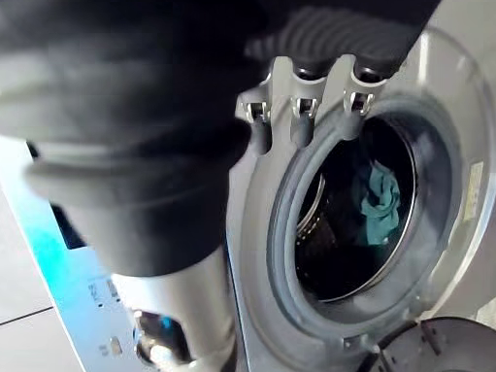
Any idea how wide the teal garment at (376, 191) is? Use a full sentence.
The teal garment at (376, 191) measures 7.9 cm across.
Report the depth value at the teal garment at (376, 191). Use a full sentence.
The depth of the teal garment at (376, 191) is 49.9 cm.
